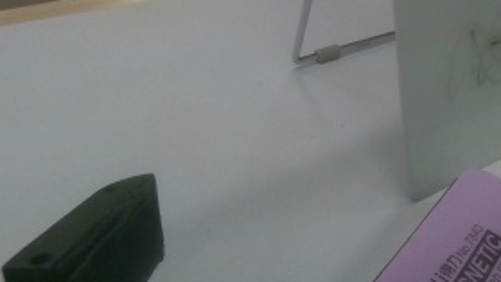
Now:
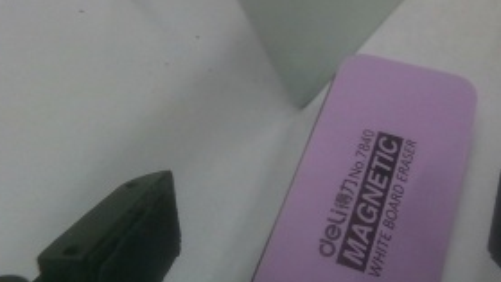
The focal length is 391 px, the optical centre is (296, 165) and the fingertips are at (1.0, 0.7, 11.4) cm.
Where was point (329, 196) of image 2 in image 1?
[435, 263]
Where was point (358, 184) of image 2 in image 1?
[462, 262]
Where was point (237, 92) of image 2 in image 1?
[363, 174]
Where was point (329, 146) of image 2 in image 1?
[442, 226]
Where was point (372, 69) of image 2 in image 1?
[489, 184]
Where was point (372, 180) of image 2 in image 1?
[475, 264]
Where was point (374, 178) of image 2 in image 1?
[477, 263]
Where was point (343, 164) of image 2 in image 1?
[452, 243]
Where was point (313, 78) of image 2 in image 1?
[434, 179]
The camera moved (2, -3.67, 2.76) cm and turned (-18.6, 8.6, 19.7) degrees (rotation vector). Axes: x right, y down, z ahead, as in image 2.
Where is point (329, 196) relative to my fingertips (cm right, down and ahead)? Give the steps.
In image 1: (435, 263)
Lens distortion: small
With the camera's turn undone = (435, 263) rotated by (18.6, -8.6, -19.7) degrees = (374, 95)
Disparity in y = 95 - 196 = -101 px
Pixels from centre = 95 - 165 = -70 px
Depth = (focal length * move down - pixels from centre * move ahead) / disparity = (391 * (-3.67) - (-70) * 2.76) / (-101) = (-1434.97 - (-193.2)) / (-101) = -1241.77 / (-101) = 12.3 cm
Right of the camera = (x - centre x) * depth / focal length = (329 - 296) * 12.3 / 391 = 1.0 cm
Down from the camera = (y - centre y) * depth / focal length = (196 - 165) * 12.3 / 391 = 1.0 cm
From the fingertips = (right, down, depth) - fingertips = (1.0, 1.0, 12.3) - (1.0, 0.7, 11.4) = (0.0, 0.3, 0.9) cm
If I closed now, would that point be between the fingertips? maybe
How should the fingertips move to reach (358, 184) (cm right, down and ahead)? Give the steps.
In image 1: (462, 262)
Lens distortion: small
With the camera's turn undone = (462, 262) rotated by (18.6, -8.6, -19.7) degrees = (397, 85)
Disparity in y = 85 - 184 = -99 px
Pixels from centre = 85 - 165 = -80 px
Depth = (focal length * move down - pixels from centre * move ahead) / disparity = (391 * (-3.67) - (-80) * 2.76) / (-99) = (-1434.97 - (-220.8)) / (-99) = -1214.17 / (-99) = 12.3 cm
Right of the camera = (x - centre x) * depth / focal length = (358 - 296) * 12.3 / 391 = 2.0 cm
Down from the camera = (y - centre y) * depth / focal length = (184 - 165) * 12.3 / 391 = 0.6 cm
From the fingertips = (right, down, depth) - fingertips = (2.0, 0.6, 12.3) - (1.0, 0.7, 11.4) = (1.0, -0.1, 0.9) cm
If I closed now, would that point be between the fingertips? maybe
